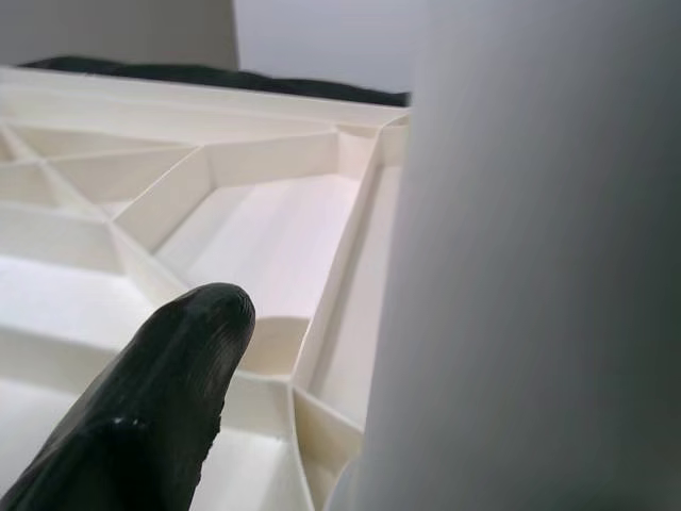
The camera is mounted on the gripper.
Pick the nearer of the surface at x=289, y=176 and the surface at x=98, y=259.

the surface at x=98, y=259

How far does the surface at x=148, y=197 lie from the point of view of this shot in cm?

20.4 centimetres

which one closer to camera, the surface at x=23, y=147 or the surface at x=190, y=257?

the surface at x=190, y=257

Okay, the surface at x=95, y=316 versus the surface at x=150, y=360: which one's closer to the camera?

the surface at x=150, y=360

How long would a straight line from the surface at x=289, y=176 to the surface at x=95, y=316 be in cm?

14.2 centimetres

